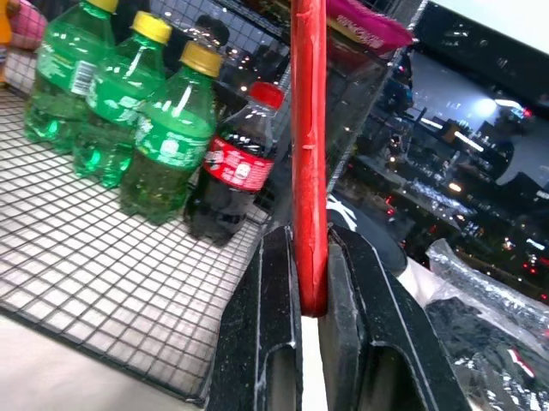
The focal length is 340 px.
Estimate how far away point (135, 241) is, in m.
0.28
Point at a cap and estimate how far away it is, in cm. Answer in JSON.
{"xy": [147, 25], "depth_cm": 27.7}
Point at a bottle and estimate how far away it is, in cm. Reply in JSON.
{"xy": [126, 77], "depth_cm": 28.4}
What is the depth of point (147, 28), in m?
0.28
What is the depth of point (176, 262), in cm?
28.7
